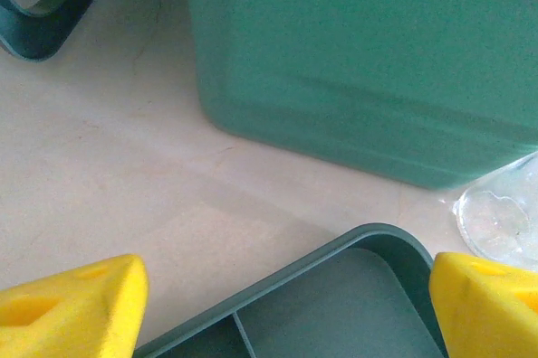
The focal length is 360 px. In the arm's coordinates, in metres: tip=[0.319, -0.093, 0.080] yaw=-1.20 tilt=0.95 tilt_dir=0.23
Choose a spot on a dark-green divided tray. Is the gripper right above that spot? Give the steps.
Dark-green divided tray: at (292, 271)
Where the gripper would land: (270, 287)
Error right in the picture ≈ 0.008 m
Error up in the picture ≈ 0.006 m
Picture right, in the arm's axes = (cos(yaw), sin(yaw)) = (cos(-1.20), sin(-1.20)) = (0.362, -0.932)
Picture up, in the arm's axes = (-sin(yaw), cos(yaw)) = (0.932, 0.362)
Move = error right × picture right + error up × picture up = 0.008 × (0.362, -0.932) + 0.006 × (0.932, 0.362) = (0.008, -0.005) m
Target = tip + move = (0.319, -0.093) + (0.008, -0.005) = (0.327, -0.098) m
Length of the move = √(0.008² + (-0.005)²) = 0.009 m
Lined up (within 0.02 m)? 0.009 < 0.02, so yes
